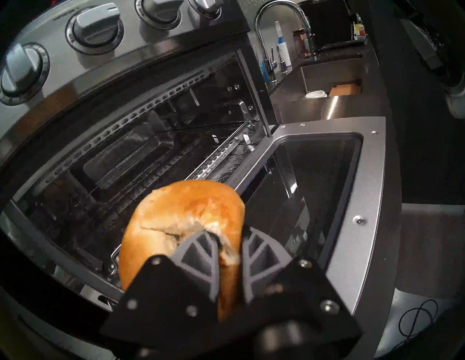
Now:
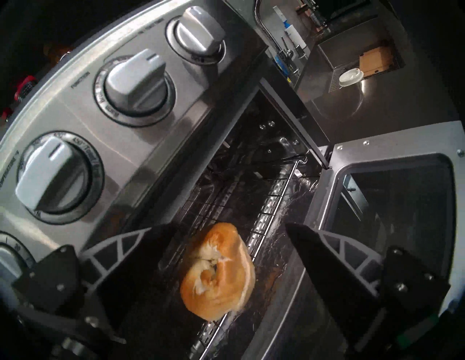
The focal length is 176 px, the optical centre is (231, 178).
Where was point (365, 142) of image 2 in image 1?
[302, 124]
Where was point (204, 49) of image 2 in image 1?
[207, 7]
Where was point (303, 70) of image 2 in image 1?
[280, 82]
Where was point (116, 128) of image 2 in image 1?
[138, 21]
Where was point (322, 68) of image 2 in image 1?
[297, 88]
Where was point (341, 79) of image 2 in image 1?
[308, 96]
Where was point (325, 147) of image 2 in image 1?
[273, 126]
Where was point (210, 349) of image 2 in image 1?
hidden
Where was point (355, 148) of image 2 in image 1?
[294, 127]
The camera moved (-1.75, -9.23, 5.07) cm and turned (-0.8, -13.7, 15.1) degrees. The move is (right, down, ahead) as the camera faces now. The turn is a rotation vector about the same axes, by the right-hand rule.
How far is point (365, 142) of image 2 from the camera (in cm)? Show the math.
Match in image 1: (302, 124)
Lens distortion: too large to triangulate
Depth by eye ≈ 22.8 cm
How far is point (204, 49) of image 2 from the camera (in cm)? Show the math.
Match in image 1: (207, 7)
Lens distortion: too large to triangulate
Depth by eye ≈ 12.4 cm
